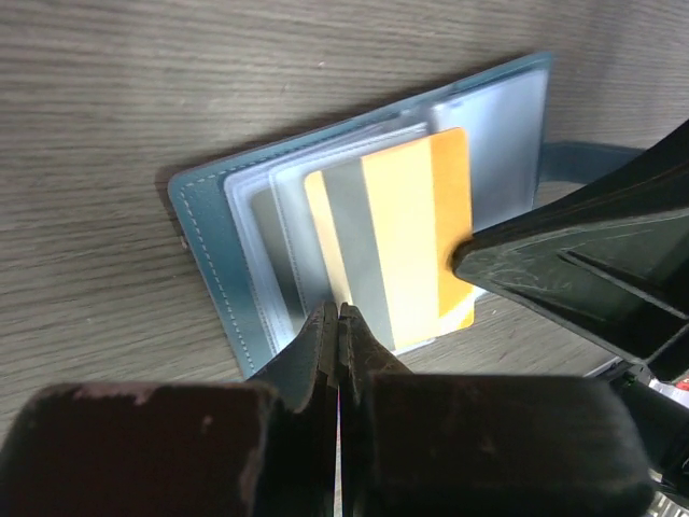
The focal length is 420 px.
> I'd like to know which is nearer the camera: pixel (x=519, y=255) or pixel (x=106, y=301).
Pixel (x=106, y=301).
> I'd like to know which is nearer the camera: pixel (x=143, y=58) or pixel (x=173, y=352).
Pixel (x=143, y=58).
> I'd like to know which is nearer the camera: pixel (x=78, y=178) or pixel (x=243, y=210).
Pixel (x=78, y=178).
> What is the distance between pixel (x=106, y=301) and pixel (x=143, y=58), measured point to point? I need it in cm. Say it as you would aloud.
Six centimetres.
